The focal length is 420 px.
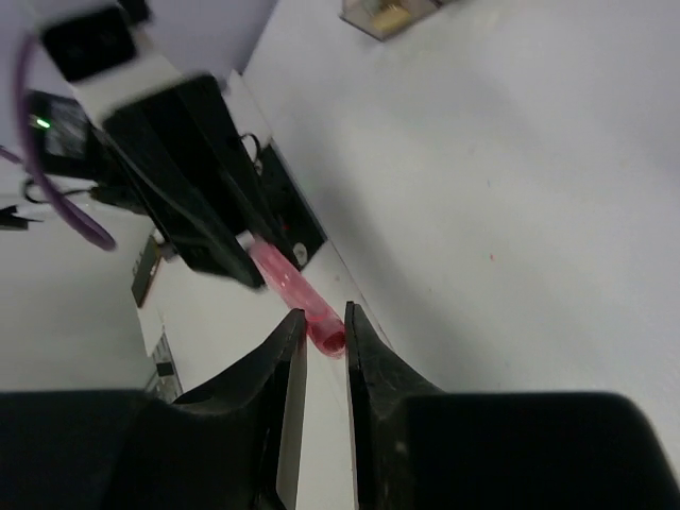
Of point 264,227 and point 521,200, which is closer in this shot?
point 264,227

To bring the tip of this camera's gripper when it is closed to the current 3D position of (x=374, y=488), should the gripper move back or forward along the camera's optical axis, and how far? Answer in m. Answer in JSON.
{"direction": "back", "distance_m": 0.092}

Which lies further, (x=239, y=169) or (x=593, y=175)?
(x=593, y=175)

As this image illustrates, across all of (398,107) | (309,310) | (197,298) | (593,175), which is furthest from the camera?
(197,298)

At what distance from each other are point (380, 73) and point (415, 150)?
106mm

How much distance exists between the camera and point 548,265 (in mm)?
325

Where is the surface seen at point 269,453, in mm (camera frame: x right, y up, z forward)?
(-12, -31, 66)

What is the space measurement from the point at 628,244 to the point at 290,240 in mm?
376

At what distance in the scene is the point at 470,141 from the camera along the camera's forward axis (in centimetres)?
37.8

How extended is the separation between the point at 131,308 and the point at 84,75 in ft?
3.378

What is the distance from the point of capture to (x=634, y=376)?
282 millimetres

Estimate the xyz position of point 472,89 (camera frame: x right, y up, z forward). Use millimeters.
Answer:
(118, 153, 379)

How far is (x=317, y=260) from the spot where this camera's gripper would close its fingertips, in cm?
37.4

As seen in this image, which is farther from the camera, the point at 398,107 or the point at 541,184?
the point at 398,107

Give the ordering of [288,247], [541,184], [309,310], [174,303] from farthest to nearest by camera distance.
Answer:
[174,303] → [541,184] → [288,247] → [309,310]

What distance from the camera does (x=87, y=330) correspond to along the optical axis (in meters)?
1.105

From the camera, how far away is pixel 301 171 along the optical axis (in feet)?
1.824

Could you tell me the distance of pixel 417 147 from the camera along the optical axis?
421 millimetres

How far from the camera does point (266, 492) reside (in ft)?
0.231

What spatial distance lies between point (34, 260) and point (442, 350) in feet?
2.916

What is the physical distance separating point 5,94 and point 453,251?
625mm

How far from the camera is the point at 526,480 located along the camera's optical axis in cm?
3.0

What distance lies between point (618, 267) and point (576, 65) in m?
0.156

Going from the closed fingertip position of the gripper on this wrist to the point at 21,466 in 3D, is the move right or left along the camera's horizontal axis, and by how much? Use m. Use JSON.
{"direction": "left", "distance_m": 0.019}

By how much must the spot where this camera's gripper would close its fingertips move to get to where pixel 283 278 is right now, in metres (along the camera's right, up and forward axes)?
(-0.021, 0.010, 0.038)

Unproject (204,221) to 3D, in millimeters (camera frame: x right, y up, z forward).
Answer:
(-72, 19, 219)

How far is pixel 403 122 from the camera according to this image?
0.434 meters
